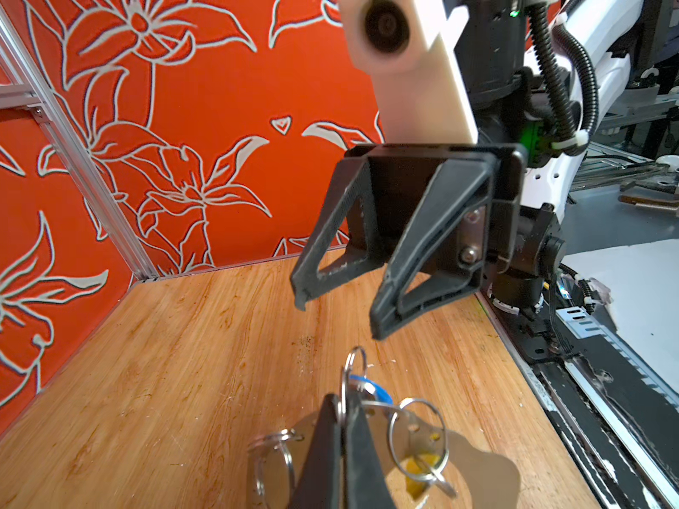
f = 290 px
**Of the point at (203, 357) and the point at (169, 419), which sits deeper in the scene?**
The point at (203, 357) is the farther one.

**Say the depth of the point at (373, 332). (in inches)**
Approximately 4.3 inches.

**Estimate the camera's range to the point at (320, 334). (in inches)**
Estimated at 17.9 inches.

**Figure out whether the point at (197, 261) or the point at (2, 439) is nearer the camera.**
The point at (2, 439) is nearer.

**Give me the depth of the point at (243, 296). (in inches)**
22.5 inches or so.

